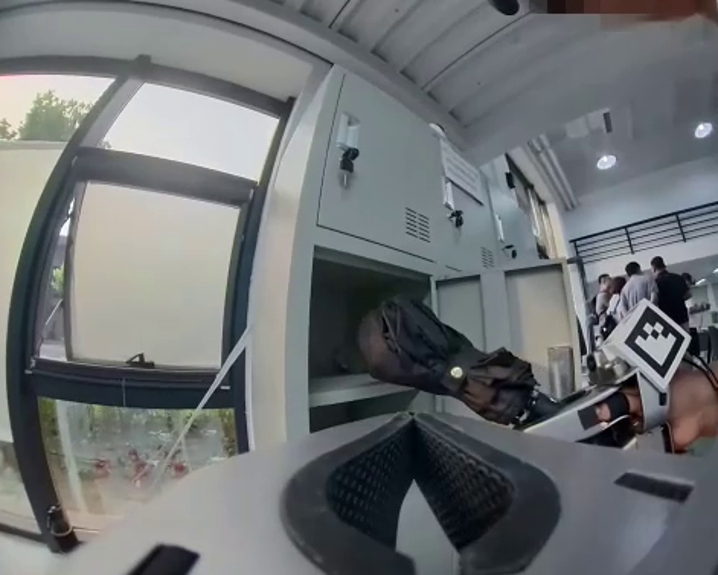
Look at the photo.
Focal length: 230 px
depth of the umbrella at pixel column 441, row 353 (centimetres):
22.4
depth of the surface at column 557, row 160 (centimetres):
370.0
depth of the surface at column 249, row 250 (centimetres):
96.8
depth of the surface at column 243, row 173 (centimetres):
110.5
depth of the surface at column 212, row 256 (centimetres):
100.6
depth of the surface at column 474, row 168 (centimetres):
70.9
